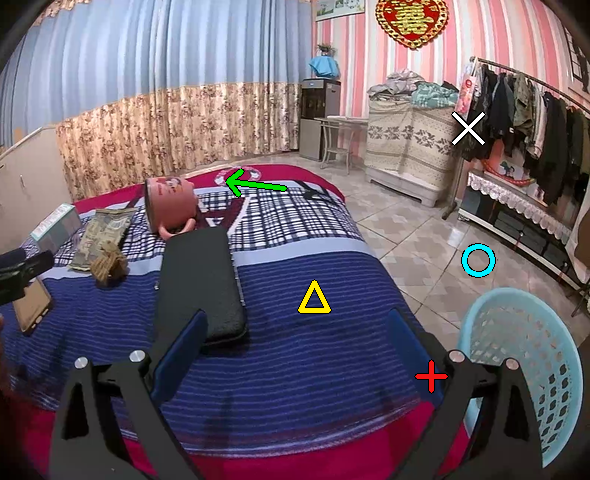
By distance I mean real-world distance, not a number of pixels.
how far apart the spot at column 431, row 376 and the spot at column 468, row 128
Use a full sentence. The Euclidean distance from the spot at column 431, row 376 to the spot at column 468, row 128 measures 69.4 inches.
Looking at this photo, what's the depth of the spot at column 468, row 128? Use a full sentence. By my estimate, the spot at column 468, row 128 is 43.6 inches from the camera.
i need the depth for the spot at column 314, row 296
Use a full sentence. Seen from the camera, the spot at column 314, row 296 lies at a depth of 7.9 inches.
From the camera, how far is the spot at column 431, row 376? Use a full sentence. The scene depth at the spot at column 431, row 376 is 2.4 inches.
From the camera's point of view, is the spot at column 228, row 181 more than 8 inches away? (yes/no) yes
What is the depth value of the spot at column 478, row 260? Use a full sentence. The estimated depth of the spot at column 478, row 260 from the camera is 41.9 inches.
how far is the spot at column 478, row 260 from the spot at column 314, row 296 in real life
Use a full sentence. Going straight from the spot at column 314, row 296 to the spot at column 478, row 260 covers 55.2 inches.
